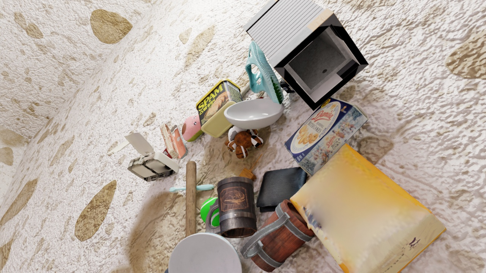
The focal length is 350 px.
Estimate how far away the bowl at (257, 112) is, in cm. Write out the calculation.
Opposite edges: (225, 116), (284, 108)
True size across the line of sight ≈ 14.7 cm
Apparent size = √((284 − 225)² + (116 − 108)²) = 60 px
Distance from the camera = focal length × true size ÷ apparent size = 350 × 14.7 ÷ 60 = 85.8 cm
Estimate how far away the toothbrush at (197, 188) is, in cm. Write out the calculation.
Opposite edges: (169, 190), (214, 186)
True size across the line of sight ≈ 12.4 cm
Apparent size = √((214 − 169)² + (190 − 186)²) = 45 px
Distance from the camera = focal length × true size ÷ apparent size = 350 × 12.4 ÷ 45 = 96.4 cm
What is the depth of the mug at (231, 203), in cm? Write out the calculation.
Opposite edges: (231, 176), (231, 238)
True size across the line of sight ≈ 12.9 cm
Apparent size = 238 − 176 = 62 px
Distance from the camera = focal length × true size ÷ apparent size = 350 × 12.9 ÷ 62 = 72.8 cm
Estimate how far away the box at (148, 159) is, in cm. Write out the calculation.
Opposite edges: (125, 136), (173, 174)
True size across the line of sight ≈ 18.4 cm
Apparent size = √((173 − 125)² + (174 − 136)²) = 61 px
Distance from the camera = focal length × true size ÷ apparent size = 350 × 18.4 ÷ 61 = 105.6 cm
